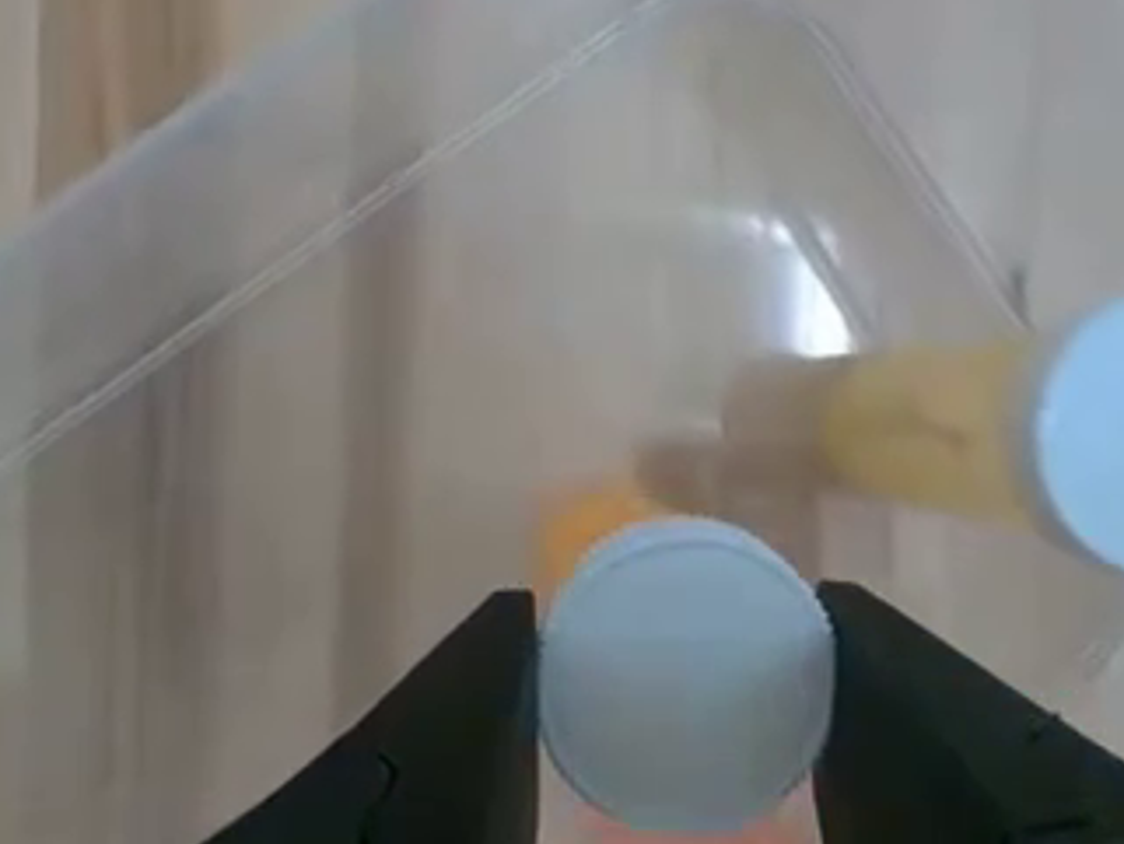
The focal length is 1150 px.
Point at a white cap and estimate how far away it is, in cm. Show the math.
Pixel: (684, 632)
Edge pixels: (686, 520), (686, 831)
Size in the image = 831 - 520 = 311 px
Actual size ≈ 2.5 cm
Distance from the camera = focal length × actual size / size in the image = 1150 × 2.5 / 311 = 9.2 cm
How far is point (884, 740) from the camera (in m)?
0.078
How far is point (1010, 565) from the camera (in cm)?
17.1
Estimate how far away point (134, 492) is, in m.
0.164
